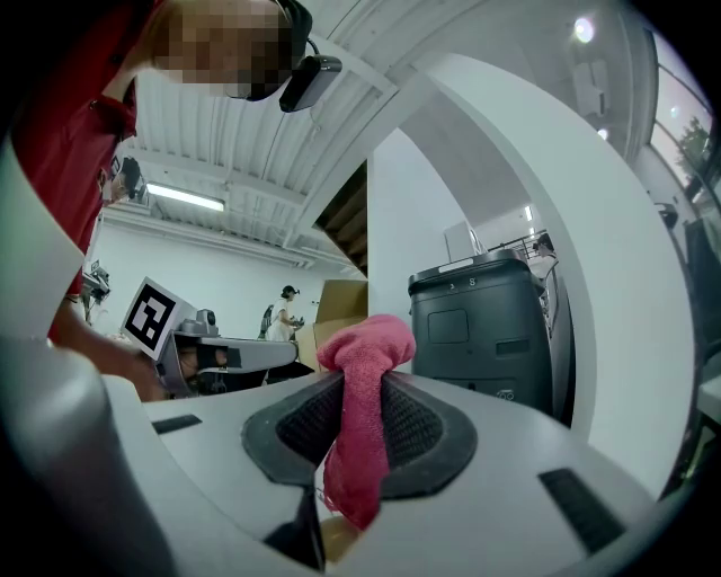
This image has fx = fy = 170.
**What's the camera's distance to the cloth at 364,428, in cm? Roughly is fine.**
9

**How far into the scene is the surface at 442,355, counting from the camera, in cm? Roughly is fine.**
59

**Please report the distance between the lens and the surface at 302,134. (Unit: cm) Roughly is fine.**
133

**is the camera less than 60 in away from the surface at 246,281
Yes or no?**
no

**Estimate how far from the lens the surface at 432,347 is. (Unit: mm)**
625

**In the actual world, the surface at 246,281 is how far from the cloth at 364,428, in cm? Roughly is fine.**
356

